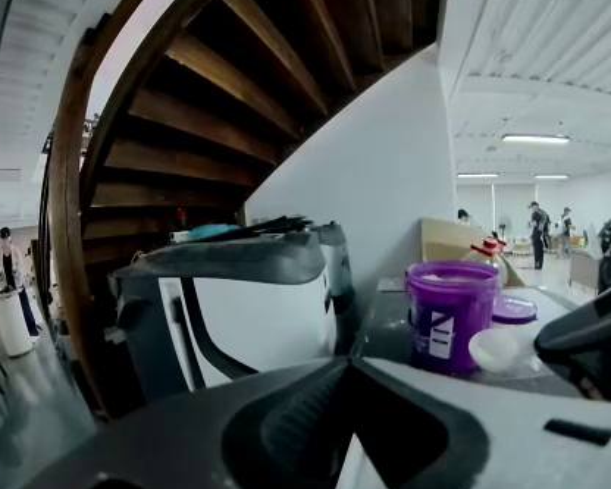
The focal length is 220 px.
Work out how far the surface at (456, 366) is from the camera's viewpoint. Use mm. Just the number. 282
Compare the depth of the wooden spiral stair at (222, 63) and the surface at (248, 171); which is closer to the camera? wooden spiral stair at (222, 63)
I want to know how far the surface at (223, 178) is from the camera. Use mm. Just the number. 1551
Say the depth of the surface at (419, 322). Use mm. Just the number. 324
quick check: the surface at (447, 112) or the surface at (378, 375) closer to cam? surface at (378, 375)
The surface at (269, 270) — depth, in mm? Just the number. 517
